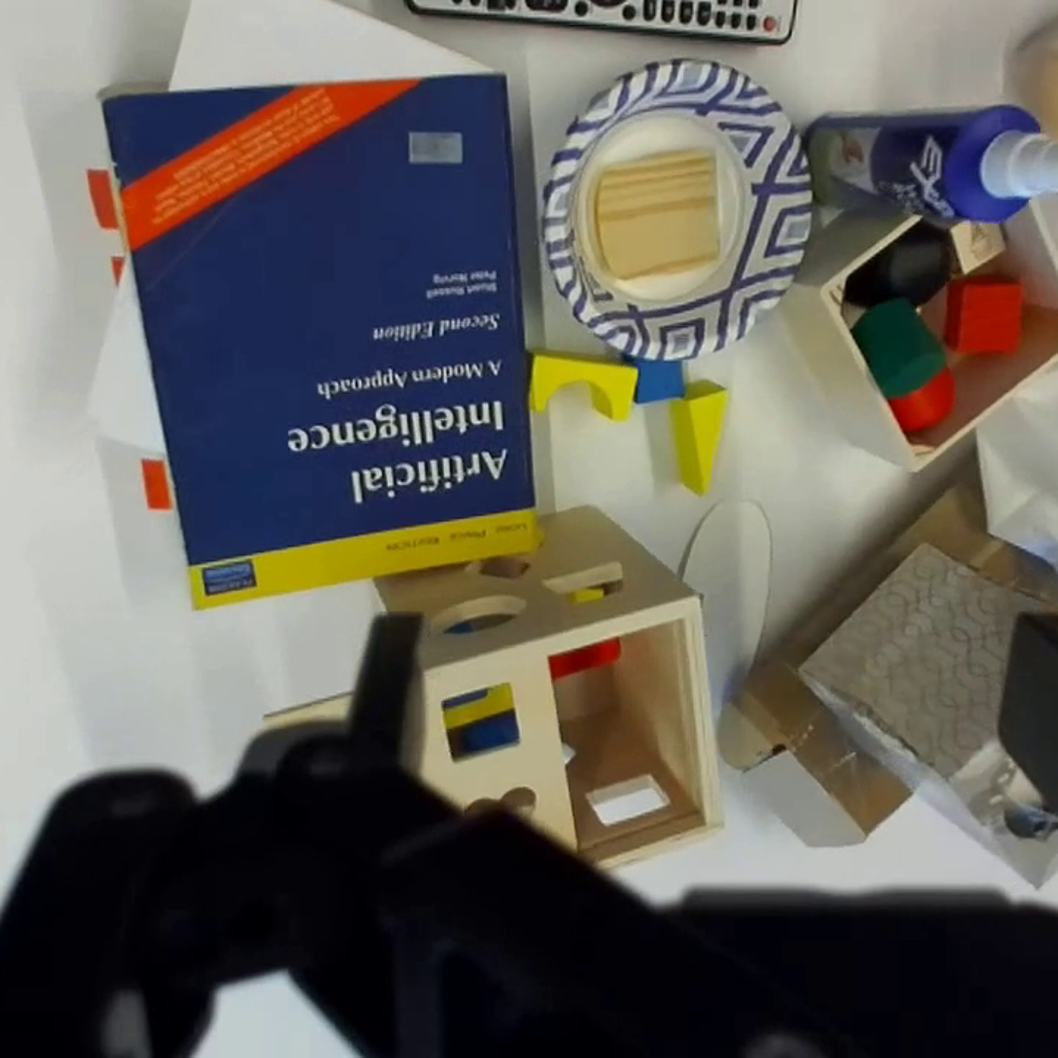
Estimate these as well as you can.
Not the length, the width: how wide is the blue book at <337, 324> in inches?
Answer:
7.1 in
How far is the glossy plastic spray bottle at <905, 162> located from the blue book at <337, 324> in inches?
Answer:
11.2 in
